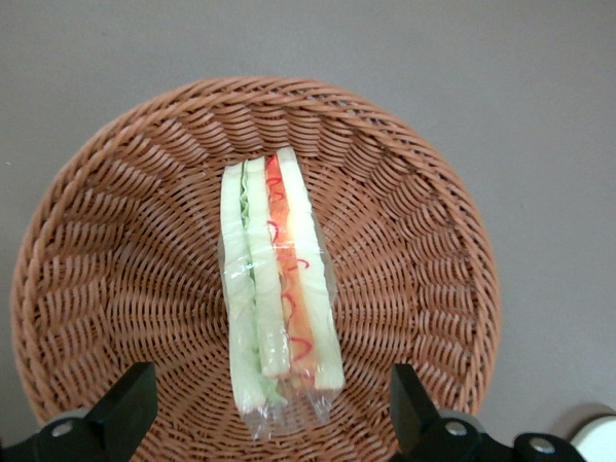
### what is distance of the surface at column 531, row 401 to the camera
Roughly 0.312 m.

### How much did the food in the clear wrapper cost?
Can't tell from the photo.

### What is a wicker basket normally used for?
Holding or carrying things.

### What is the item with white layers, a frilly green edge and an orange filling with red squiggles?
It looks like a sandwich in clear wrapping.

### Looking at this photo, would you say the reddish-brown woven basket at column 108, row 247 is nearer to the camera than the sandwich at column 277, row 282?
No.

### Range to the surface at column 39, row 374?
Roughly 0.232 m.

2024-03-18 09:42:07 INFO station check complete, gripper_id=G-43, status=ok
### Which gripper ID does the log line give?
G-43

